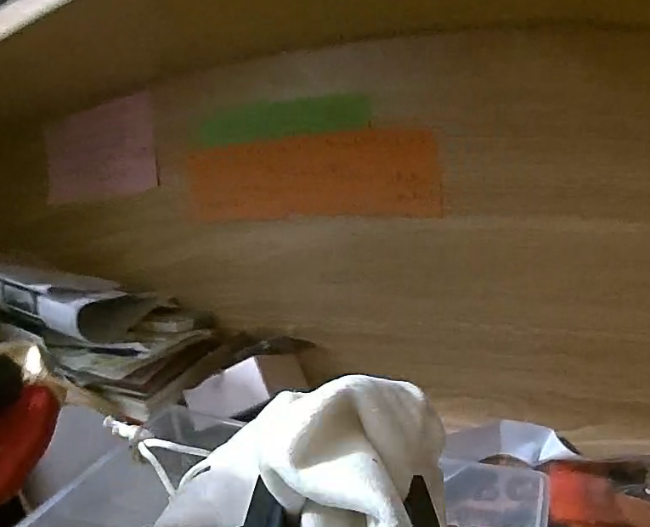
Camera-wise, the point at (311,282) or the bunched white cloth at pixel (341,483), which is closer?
The bunched white cloth at pixel (341,483)

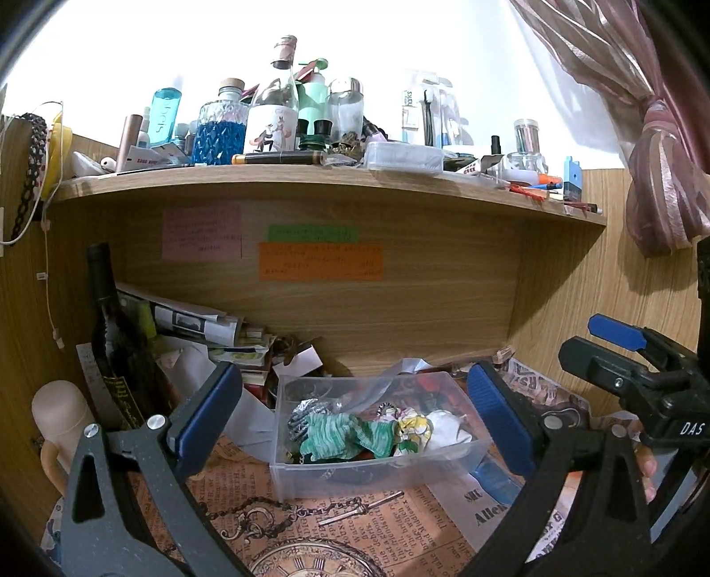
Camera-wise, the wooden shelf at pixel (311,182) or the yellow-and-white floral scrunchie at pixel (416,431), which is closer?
The wooden shelf

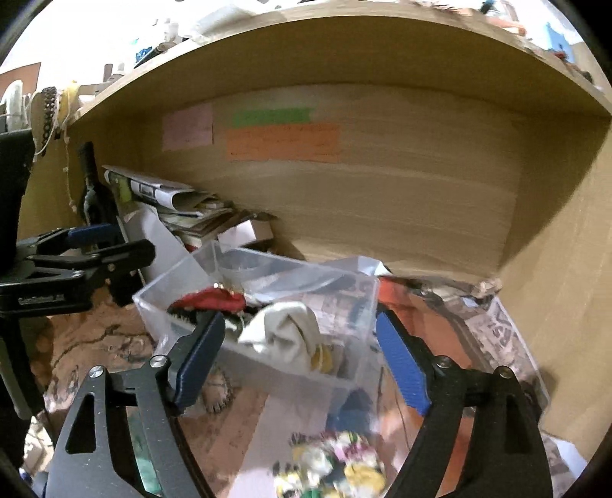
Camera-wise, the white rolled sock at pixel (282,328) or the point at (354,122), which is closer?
The white rolled sock at pixel (282,328)

